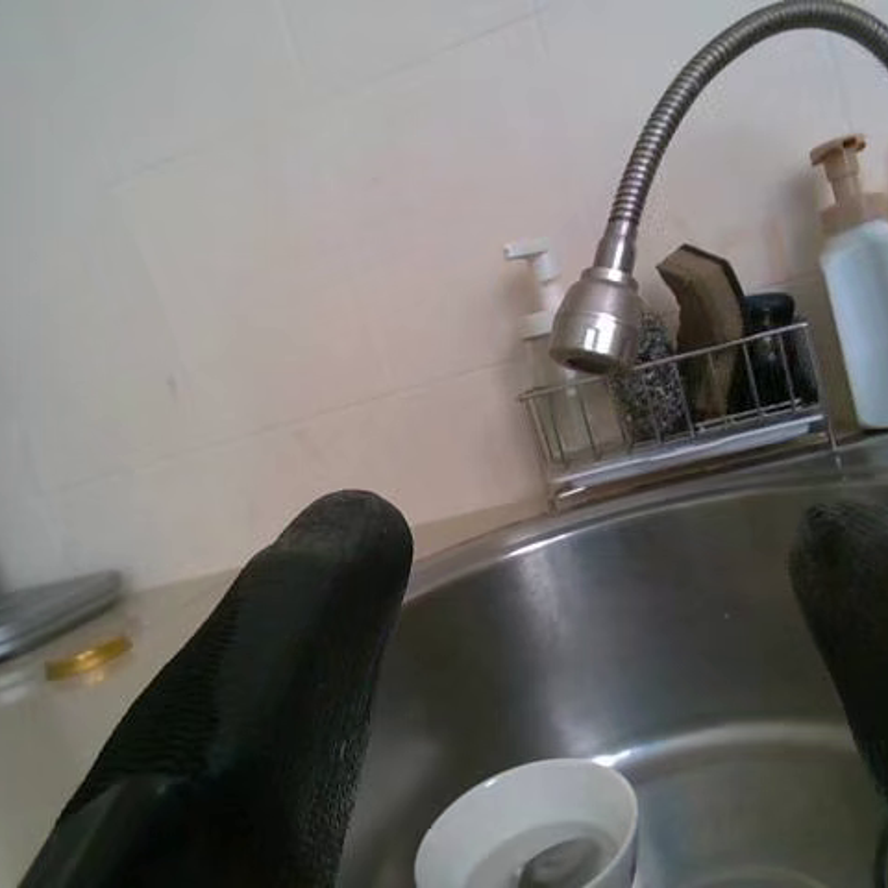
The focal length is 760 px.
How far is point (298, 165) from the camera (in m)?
0.599
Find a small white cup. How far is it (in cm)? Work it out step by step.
Location: (526, 848)
Endpoints: (433, 823), (639, 823)
Size in pixels = 639 - 433 = 206 px
True size ≈ 11.6 cm
Distance from the camera = focal length · true size / size in pixels = 760 · 11.6 / 206 = 42.8 cm
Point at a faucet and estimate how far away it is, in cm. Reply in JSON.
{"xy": [657, 134], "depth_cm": 35.1}
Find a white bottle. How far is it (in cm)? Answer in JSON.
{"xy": [877, 315], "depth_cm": 47.2}
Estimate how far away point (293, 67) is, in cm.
58.4
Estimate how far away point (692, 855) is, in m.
0.418
